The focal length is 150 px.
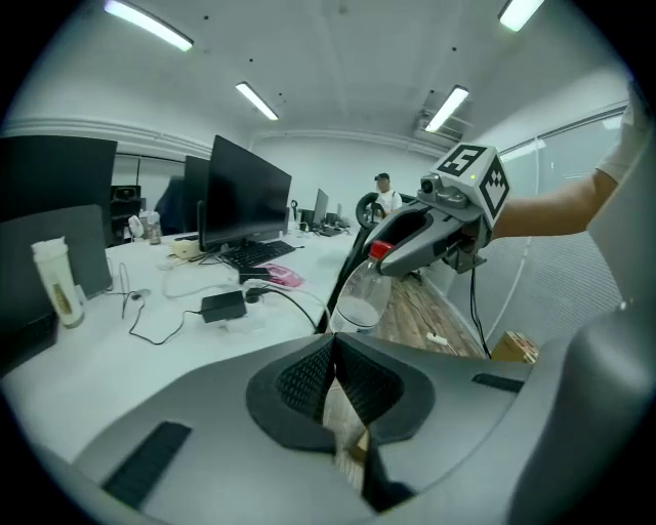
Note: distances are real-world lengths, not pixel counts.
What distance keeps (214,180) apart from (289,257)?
19.19 inches

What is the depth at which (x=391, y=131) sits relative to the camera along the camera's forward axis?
2.653m

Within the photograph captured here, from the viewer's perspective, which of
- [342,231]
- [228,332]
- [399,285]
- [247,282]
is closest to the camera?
[228,332]

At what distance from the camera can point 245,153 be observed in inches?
18.69

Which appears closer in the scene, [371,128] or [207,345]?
[207,345]

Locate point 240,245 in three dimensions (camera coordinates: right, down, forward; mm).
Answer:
(-469, -76, 737)

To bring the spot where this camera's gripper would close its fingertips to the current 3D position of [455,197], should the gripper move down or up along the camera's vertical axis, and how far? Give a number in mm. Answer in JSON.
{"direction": "up", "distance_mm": 121}

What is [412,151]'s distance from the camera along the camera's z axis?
9.252ft

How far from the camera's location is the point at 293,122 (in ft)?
9.583

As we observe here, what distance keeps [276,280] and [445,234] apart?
18.04 inches

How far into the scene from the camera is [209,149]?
2170 mm

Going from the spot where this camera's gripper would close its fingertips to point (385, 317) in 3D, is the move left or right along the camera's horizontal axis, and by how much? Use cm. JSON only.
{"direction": "right", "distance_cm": 62.5}

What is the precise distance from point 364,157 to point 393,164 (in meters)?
0.654

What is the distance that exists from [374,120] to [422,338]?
406.7 centimetres

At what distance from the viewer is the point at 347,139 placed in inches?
116.93

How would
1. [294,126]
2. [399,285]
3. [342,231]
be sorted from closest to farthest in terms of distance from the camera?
[342,231] < [399,285] < [294,126]

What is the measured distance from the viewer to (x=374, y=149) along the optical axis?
2.944 meters

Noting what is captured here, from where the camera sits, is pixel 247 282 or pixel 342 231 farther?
pixel 342 231

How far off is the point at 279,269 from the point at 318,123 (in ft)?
12.885

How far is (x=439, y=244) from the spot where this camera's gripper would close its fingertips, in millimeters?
125

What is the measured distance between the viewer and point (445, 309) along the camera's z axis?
198.6 cm

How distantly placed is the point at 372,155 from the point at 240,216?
3.480 m

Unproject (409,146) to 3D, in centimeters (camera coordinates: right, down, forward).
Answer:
(167.7, -243.2, 265.0)

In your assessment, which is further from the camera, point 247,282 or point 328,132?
point 328,132

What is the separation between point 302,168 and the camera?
3244 millimetres

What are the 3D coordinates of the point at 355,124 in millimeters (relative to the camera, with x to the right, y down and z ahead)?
(538, -2981, 2741)

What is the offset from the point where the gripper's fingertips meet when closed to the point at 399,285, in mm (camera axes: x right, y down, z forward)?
(1217, 403, 2506)
